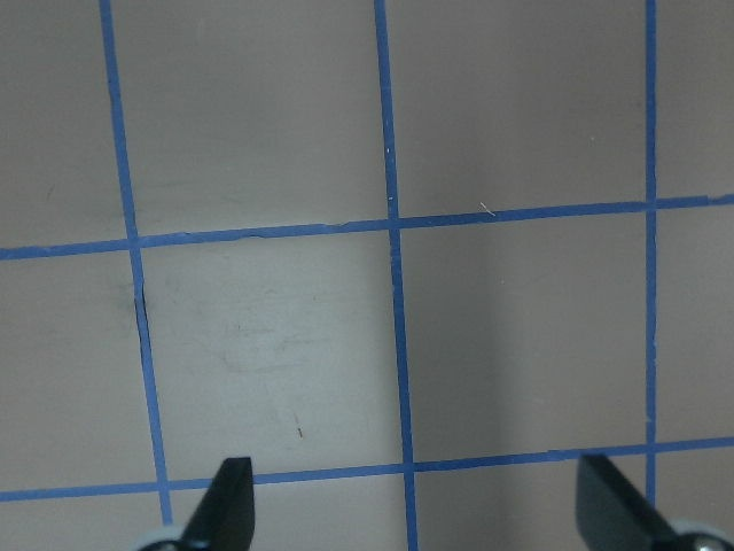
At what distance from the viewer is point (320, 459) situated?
1.708 feet

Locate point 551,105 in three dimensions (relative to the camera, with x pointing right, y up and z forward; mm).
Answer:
(163, 154, 483)

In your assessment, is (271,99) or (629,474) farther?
(629,474)

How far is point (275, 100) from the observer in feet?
1.567

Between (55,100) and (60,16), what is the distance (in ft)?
0.238

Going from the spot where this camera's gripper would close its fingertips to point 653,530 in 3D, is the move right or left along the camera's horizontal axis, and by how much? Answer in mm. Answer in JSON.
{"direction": "right", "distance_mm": 47}

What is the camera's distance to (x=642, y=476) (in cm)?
52.9

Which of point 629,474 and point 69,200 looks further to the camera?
point 629,474

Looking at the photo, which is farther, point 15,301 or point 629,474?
point 629,474

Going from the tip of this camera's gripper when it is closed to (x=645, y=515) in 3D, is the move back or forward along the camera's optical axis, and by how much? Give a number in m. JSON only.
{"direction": "back", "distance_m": 0.048}

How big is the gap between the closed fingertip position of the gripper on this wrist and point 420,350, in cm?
35.1

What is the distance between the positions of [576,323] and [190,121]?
405mm

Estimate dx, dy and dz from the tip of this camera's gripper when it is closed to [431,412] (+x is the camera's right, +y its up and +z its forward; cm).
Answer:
(4.6, -7.6, 35.6)

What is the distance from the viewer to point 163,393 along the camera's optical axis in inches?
20.04

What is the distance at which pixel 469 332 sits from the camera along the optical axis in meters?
0.508

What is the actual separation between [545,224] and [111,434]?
46.1cm

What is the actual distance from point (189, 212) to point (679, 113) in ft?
1.508

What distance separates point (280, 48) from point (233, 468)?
1.382 ft

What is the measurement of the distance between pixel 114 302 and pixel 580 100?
0.470m

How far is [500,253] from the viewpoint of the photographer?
499 millimetres

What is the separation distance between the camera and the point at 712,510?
53.5 centimetres

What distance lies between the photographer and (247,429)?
0.515 meters

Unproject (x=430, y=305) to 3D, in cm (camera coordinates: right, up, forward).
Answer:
(5.6, -3.0, 50.4)

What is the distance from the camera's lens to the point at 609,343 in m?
0.512

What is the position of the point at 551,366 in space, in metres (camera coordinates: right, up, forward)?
(0.173, -0.089, 0.514)
